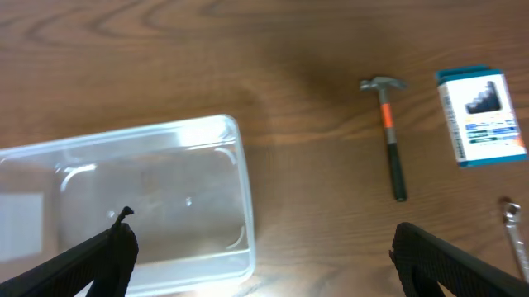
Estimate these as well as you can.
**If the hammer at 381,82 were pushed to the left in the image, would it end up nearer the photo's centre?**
Yes.

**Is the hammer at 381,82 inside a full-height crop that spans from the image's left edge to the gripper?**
No.

